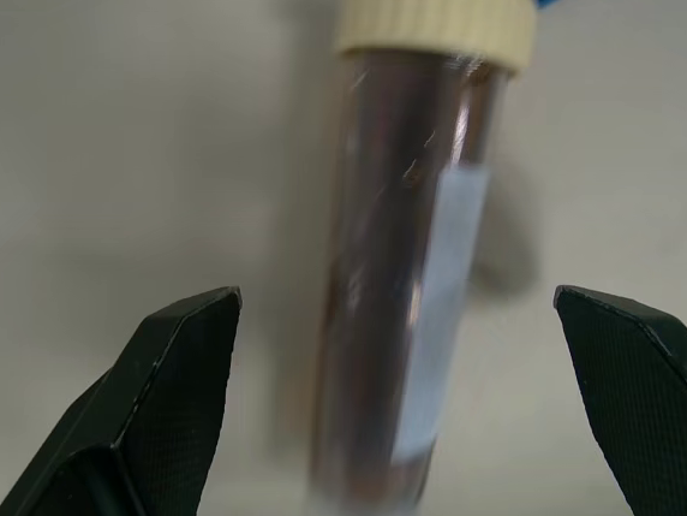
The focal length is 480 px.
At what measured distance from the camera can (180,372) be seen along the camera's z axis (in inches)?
2.81

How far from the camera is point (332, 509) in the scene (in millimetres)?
103

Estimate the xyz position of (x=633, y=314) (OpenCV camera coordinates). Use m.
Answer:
(0.046, 0.009, 0.075)

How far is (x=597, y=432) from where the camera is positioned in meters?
0.085

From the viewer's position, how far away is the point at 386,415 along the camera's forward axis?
95 mm

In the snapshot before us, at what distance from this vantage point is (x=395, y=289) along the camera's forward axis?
0.087 metres

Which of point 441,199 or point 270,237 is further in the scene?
point 270,237

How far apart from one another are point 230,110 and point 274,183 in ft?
0.058

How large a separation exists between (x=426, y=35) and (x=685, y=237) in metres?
0.079

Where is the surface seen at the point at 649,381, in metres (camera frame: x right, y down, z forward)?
(0.046, 0.019, 0.070)

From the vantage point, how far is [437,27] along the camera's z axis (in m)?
0.072

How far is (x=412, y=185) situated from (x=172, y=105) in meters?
0.056

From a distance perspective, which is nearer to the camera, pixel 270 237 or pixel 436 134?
pixel 436 134

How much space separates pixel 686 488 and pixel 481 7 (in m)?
0.075

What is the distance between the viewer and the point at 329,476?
0.102m

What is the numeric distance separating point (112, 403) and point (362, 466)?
56 mm

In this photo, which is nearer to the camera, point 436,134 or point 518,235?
point 436,134

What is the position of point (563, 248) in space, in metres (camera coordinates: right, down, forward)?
(0.050, -0.002, 0.107)

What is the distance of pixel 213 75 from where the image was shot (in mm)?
99

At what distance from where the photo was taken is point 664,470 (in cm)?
6.6
